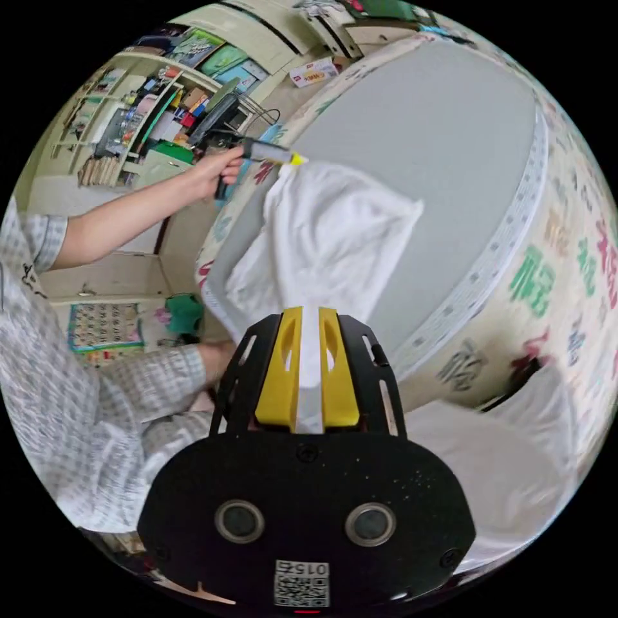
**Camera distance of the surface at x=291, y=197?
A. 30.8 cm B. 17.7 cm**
A. 30.8 cm

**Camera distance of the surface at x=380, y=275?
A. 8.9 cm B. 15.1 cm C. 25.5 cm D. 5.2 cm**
C. 25.5 cm

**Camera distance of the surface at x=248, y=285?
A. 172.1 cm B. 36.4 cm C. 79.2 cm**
B. 36.4 cm

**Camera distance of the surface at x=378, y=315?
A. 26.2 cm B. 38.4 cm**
A. 26.2 cm

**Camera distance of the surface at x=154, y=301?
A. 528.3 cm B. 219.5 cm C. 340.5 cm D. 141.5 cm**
D. 141.5 cm

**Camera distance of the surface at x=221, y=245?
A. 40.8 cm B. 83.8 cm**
A. 40.8 cm

